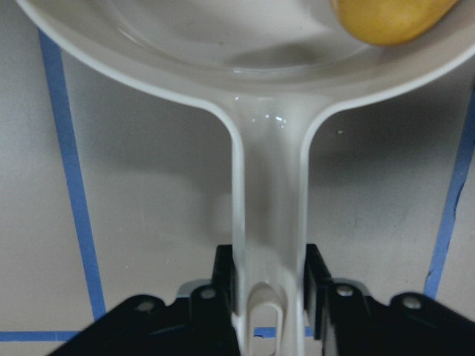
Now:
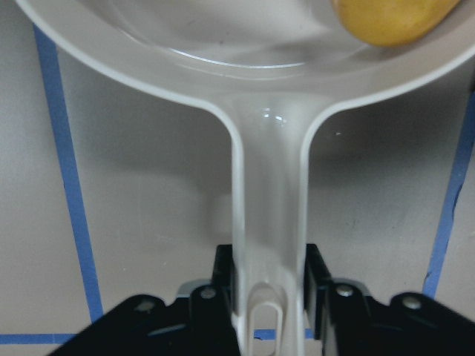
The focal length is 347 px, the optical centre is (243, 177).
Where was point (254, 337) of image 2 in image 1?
[256, 335]
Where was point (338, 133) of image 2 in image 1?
[339, 132]
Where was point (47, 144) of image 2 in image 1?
[51, 142]
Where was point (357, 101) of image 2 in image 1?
[360, 99]
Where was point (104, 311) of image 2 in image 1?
[106, 309]
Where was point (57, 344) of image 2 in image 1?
[59, 341]
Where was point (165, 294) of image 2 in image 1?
[165, 293]
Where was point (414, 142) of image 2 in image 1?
[416, 141]
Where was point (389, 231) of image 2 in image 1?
[391, 229]
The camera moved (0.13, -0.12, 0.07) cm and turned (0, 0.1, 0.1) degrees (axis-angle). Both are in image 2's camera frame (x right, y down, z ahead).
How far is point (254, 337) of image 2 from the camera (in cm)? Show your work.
Match in image 1: (256, 335)
Lens distortion: small
Corrected for the turn = (256, 335) rotated by (0, -0.1, -0.1) degrees = (256, 335)
Shift in x = 256 - 254 = 2 px, too small to triangulate
Depth: about 25.8 cm
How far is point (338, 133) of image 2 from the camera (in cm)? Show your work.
Match in image 1: (339, 132)
Lens distortion: small
Corrected for the turn = (339, 132) rotated by (0, -0.1, -0.1) degrees = (338, 132)
Shift in y = 132 - 133 = -1 px, too small to triangulate
Depth: about 20.4 cm
